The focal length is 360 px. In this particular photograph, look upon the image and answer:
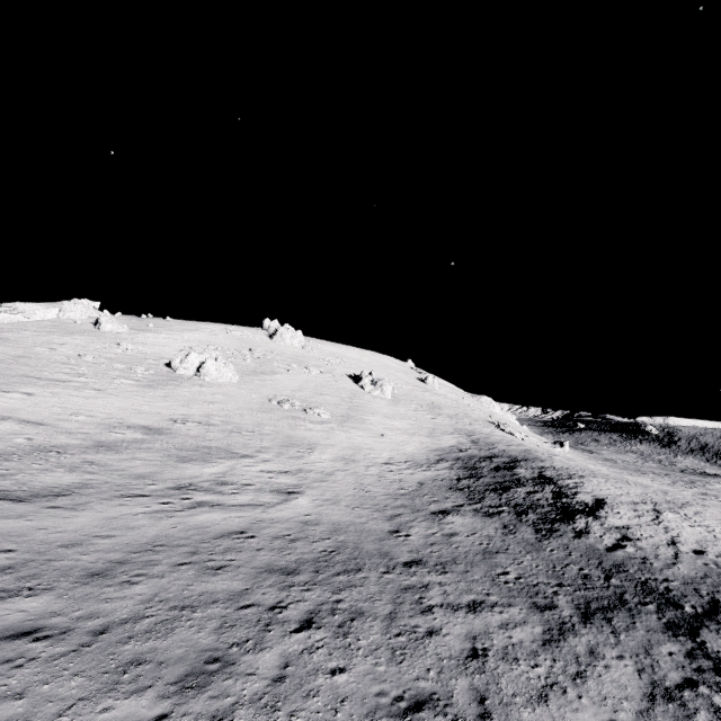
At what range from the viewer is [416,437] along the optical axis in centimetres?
3925

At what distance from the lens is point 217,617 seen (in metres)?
8.88

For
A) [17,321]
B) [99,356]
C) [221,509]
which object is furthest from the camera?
[17,321]

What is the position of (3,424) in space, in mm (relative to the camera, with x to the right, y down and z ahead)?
(-19982, 3567, 20203)

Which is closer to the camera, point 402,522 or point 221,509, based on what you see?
point 221,509

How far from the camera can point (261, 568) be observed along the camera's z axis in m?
11.5

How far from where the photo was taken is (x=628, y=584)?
12.9m

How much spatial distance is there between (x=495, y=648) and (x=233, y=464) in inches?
683

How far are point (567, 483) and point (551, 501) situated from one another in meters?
5.36

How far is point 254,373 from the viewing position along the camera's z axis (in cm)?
4688

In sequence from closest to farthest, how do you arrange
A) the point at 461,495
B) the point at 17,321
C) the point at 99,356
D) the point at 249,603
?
the point at 249,603 → the point at 461,495 → the point at 99,356 → the point at 17,321

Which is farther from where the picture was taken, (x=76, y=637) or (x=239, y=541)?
(x=239, y=541)

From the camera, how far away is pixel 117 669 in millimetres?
7004

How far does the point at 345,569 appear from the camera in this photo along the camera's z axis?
39.5 feet

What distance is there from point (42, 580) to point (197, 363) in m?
33.5

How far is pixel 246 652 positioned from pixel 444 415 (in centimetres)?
4868

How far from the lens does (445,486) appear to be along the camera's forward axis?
2475 cm

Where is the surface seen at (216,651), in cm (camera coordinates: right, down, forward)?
(-311, 631, 781)

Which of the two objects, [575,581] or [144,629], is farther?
[575,581]

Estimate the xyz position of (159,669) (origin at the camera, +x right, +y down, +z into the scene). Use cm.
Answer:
(-398, 612, 714)

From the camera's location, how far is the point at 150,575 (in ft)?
33.8

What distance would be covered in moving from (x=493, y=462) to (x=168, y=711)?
3020cm

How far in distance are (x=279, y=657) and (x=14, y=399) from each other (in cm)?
2724
